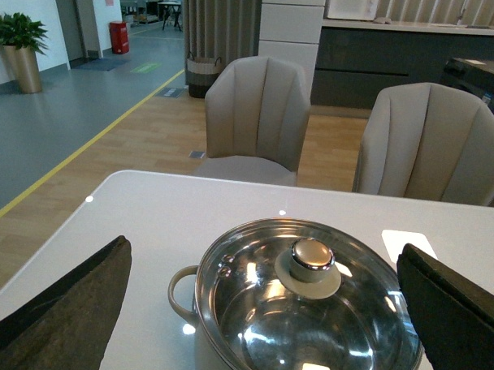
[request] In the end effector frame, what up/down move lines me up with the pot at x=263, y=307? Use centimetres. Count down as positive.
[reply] +29.3
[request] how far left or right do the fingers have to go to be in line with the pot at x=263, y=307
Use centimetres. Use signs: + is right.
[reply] +3.3
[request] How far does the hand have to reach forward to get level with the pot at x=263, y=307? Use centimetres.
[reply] 21.4
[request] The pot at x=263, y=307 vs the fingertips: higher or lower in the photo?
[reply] lower
